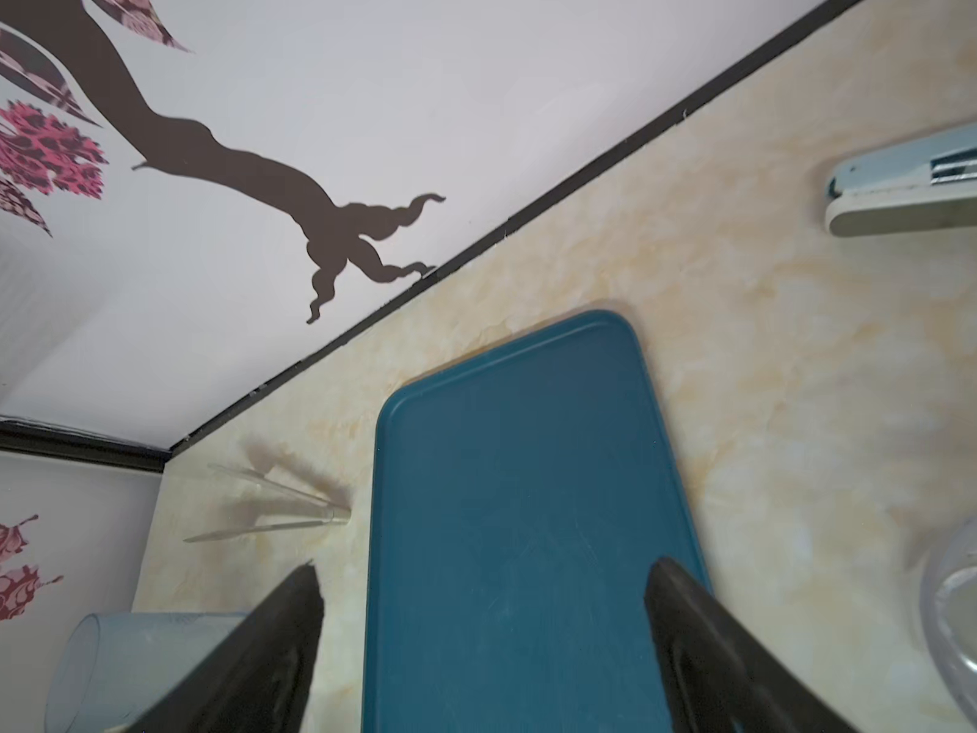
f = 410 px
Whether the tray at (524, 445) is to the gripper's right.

yes

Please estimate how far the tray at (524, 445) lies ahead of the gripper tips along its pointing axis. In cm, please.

~21.0 cm

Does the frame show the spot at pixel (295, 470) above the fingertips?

yes

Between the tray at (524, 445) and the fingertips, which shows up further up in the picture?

the tray at (524, 445)

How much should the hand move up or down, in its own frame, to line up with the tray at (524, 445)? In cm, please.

down by 12.7 cm

